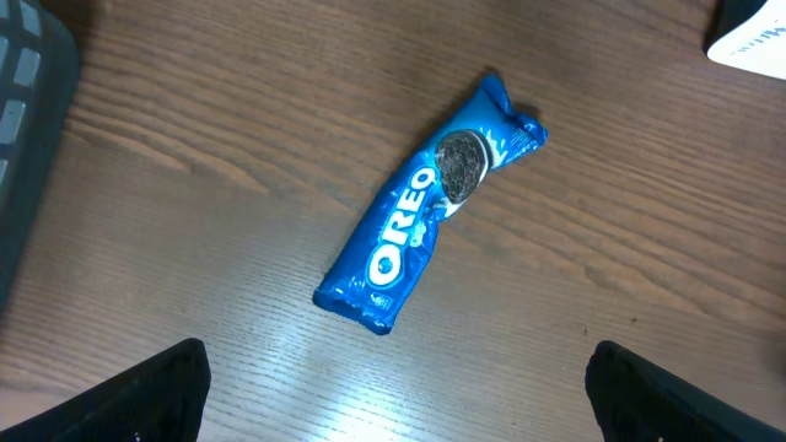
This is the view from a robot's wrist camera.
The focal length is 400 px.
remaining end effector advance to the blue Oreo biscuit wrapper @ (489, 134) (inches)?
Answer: 7.4 in forward.
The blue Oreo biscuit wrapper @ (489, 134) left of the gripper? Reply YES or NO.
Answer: NO
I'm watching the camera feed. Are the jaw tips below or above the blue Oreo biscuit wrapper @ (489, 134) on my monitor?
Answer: Below.
